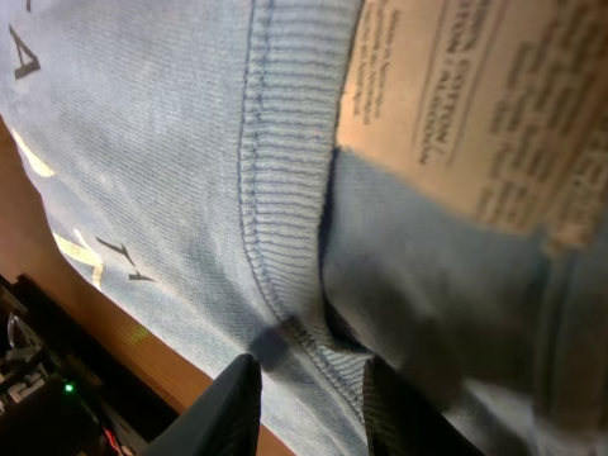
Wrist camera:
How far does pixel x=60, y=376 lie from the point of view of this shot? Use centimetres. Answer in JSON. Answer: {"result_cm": 33.8}
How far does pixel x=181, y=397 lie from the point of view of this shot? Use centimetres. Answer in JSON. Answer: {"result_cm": 29.3}
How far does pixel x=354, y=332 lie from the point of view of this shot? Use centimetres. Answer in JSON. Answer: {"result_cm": 8.6}
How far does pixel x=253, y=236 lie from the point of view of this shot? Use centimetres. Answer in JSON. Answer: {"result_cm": 7.7}
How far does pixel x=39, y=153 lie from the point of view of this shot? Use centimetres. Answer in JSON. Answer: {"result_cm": 11.2}
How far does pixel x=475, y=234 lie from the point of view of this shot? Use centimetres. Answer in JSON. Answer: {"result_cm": 5.8}
